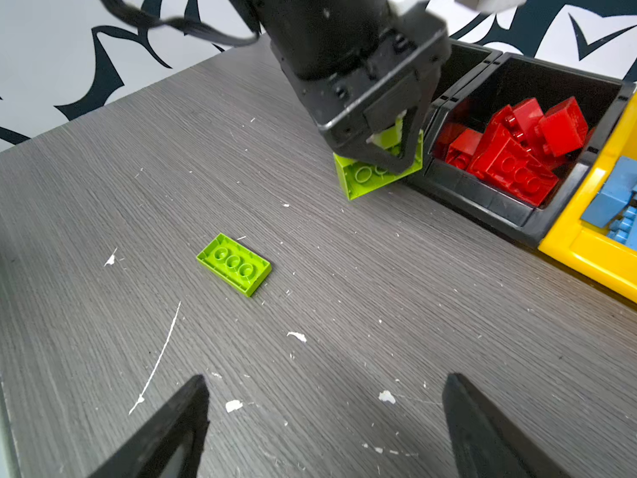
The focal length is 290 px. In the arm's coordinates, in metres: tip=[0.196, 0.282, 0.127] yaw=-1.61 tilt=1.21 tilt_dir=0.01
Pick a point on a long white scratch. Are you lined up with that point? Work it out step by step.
Long white scratch: pixel (159, 355)
Where the gripper would land if lowered vertically: (346, 442)
Error right in the picture ≈ -0.144 m
Error up in the picture ≈ 0.054 m
Picture right, in the arm's axes = (cos(yaw), sin(yaw)) = (cos(-1.61), sin(-1.61)) = (-0.039, -0.999)
Picture up, in the arm's axes = (-sin(yaw), cos(yaw)) = (0.999, -0.039)
Move = error right * picture right + error up * picture up = -0.144 * (-0.039, -0.999) + 0.054 * (0.999, -0.039) = (0.060, 0.142) m
New position = tip + move = (0.196, 0.282) + (0.060, 0.142) = (0.256, 0.424) m
Length of the move = sqrt(0.060^2 + 0.142^2) = 0.154 m
Lined up (within 0.02 m)? 0.154 >= 0.02, so no
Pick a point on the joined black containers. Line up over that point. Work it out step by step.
Joined black containers: pixel (486, 205)
Where the gripper would land if lowered vertically: (346, 442)
Error right in the picture ≈ 0.129 m
Error up in the picture ≈ 0.150 m
Picture right, in the arm's axes = (cos(yaw), sin(yaw)) = (cos(-1.61), sin(-1.61)) = (-0.039, -0.999)
Picture up, in the arm's axes = (-sin(yaw), cos(yaw)) = (0.999, -0.039)
Move = error right * picture right + error up * picture up = 0.129 * (-0.039, -0.999) + 0.150 * (0.999, -0.039) = (0.145, -0.135) m
New position = tip + move = (0.196, 0.282) + (0.145, -0.135) = (0.341, 0.147) m
Length of the move = sqrt(0.145^2 + (-0.135)^2) = 0.198 m
Already lined up (within 0.02 m)? 0.198 >= 0.02, so no
